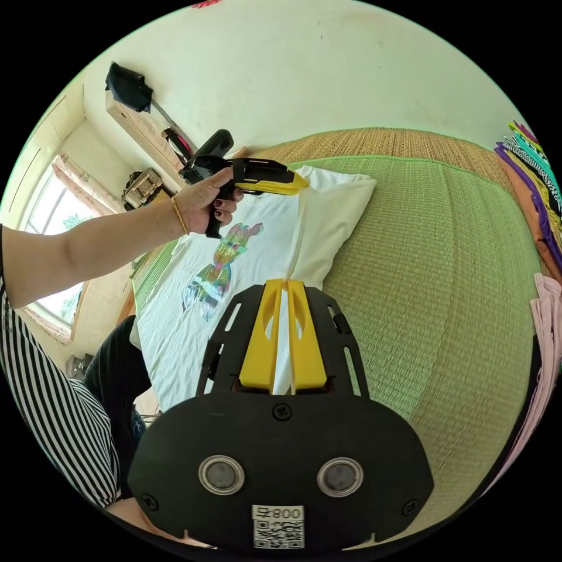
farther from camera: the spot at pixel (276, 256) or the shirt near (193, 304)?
I'd go with the shirt near (193, 304).
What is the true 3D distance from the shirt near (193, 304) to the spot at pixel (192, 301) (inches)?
Around 0.4 in.
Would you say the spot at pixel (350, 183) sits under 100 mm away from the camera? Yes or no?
no
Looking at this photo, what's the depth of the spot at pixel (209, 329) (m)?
The depth is 0.259 m.
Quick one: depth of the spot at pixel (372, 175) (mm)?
Its depth is about 255 mm.
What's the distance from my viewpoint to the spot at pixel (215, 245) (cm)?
It's 39.3 cm away.
